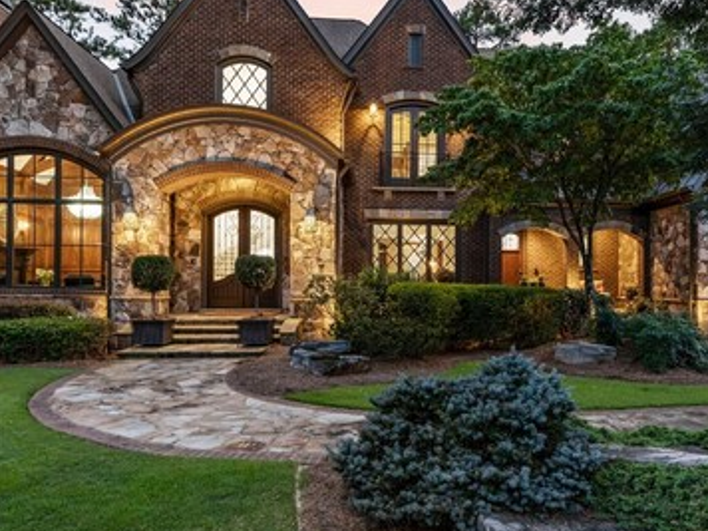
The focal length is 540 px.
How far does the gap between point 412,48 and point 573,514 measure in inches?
516

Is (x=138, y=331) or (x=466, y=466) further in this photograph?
(x=138, y=331)

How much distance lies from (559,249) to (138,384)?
1429 cm

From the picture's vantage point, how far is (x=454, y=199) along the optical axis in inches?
537

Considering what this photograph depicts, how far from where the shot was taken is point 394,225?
45.2 ft

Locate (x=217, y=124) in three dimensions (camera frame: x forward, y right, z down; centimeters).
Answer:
(1155, -269, -291)

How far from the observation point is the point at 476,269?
1378 cm

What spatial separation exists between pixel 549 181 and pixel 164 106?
30.6 feet

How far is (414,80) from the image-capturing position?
45.4 feet

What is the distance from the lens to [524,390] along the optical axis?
3.20 meters

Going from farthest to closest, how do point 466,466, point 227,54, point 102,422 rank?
point 227,54 > point 102,422 > point 466,466

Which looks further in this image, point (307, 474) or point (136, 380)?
point (136, 380)

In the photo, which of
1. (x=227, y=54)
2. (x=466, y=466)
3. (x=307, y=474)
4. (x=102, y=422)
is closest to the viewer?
(x=466, y=466)

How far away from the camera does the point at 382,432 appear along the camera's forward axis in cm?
348

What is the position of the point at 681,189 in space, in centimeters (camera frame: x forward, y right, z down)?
(1170, 763, -176)

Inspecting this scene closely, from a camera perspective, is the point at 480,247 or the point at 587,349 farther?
the point at 480,247

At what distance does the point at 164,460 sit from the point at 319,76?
10763mm

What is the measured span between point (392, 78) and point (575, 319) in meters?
7.57

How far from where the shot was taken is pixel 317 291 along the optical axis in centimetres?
1105

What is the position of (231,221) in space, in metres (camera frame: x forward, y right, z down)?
(13.83, -2.87, -1.09)

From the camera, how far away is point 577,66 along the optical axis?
8263 mm

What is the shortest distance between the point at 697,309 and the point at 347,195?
8863mm

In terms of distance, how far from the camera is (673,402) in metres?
6.19
